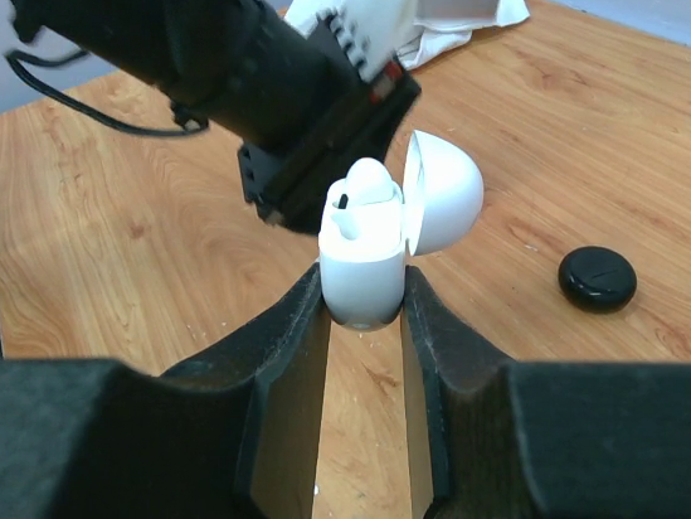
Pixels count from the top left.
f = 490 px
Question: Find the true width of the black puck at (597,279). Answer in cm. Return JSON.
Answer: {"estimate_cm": 5}

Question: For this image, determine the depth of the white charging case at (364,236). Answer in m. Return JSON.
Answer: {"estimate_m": 0.11}

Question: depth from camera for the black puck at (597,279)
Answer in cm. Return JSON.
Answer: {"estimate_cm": 32}

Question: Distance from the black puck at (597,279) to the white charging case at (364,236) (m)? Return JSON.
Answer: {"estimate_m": 0.25}

